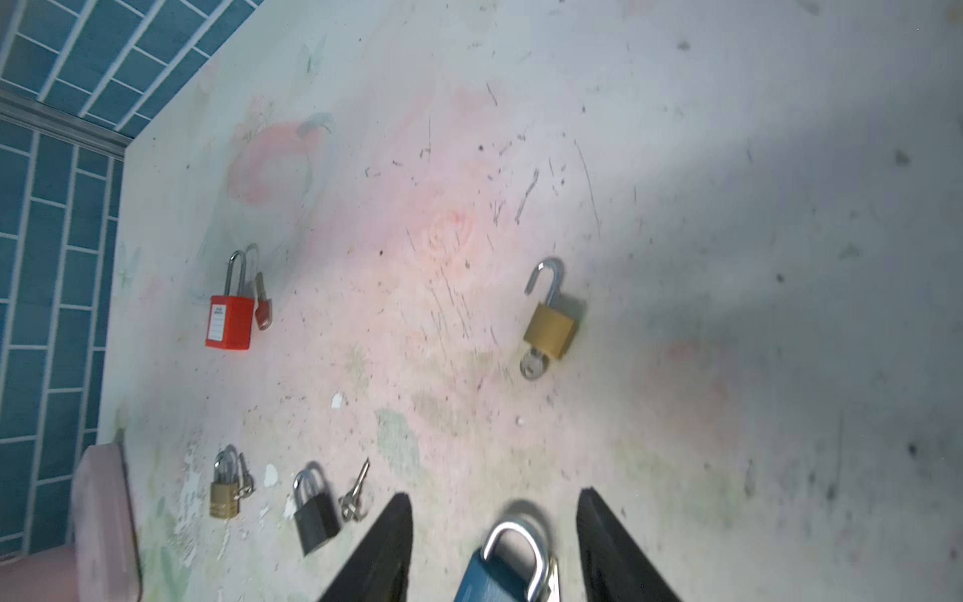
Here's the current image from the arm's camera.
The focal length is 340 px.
If the image were mirrored left-to-right, which side would the red padlock at <229, 317> be on relative to the blue padlock at <500, 573>, right or left? Right.
If this image were shown on a transparent display and viewed from its back, is the red padlock at <229, 317> to the left or right of the blue padlock at <500, 573>? Right.
Sorting items by how far they are from the camera, farthest first, does the blue padlock at <500, 573> come after the red padlock at <229, 317>? Yes.
